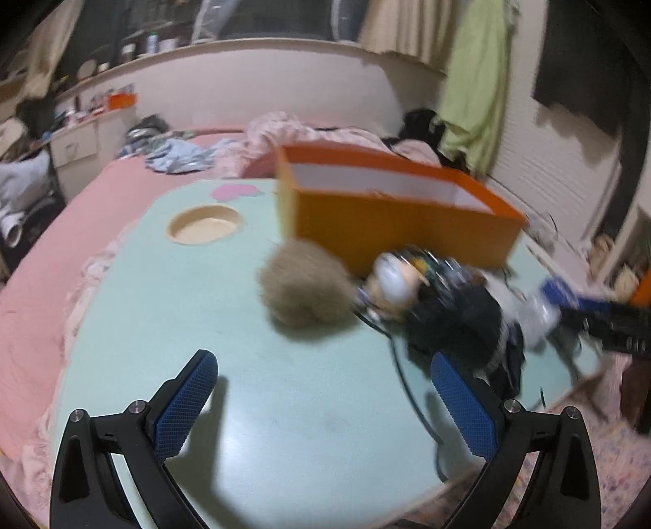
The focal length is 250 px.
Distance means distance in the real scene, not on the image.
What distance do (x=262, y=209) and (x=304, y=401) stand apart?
0.196m

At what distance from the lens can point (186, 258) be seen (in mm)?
177

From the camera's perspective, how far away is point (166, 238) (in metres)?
0.194

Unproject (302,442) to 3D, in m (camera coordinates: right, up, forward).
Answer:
(-0.010, -0.078, 0.092)

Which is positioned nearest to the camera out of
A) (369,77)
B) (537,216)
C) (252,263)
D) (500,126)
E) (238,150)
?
(252,263)

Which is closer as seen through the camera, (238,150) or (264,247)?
(264,247)

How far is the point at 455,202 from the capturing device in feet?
0.992

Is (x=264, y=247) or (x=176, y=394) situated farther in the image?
(x=264, y=247)

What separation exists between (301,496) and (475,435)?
0.072 m

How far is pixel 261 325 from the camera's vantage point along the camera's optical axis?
14.0 cm

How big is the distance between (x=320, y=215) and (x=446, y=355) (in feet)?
0.320

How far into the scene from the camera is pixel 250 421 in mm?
96

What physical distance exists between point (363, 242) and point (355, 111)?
1388 millimetres

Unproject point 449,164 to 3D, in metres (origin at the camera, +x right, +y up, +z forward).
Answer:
(0.587, 0.485, 1.046)

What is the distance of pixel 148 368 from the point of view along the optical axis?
0.103 metres

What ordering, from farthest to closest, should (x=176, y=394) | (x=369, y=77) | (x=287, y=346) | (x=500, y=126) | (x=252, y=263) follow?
(x=369, y=77) > (x=500, y=126) > (x=252, y=263) > (x=287, y=346) > (x=176, y=394)

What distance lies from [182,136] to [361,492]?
1.474 m

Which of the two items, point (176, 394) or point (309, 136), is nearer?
point (176, 394)

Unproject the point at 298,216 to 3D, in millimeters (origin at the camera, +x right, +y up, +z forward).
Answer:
(-15, 27, 139)

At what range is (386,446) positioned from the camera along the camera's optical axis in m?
0.093

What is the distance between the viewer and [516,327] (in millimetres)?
120

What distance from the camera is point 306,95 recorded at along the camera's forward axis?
3.802ft

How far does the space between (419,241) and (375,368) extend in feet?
0.307
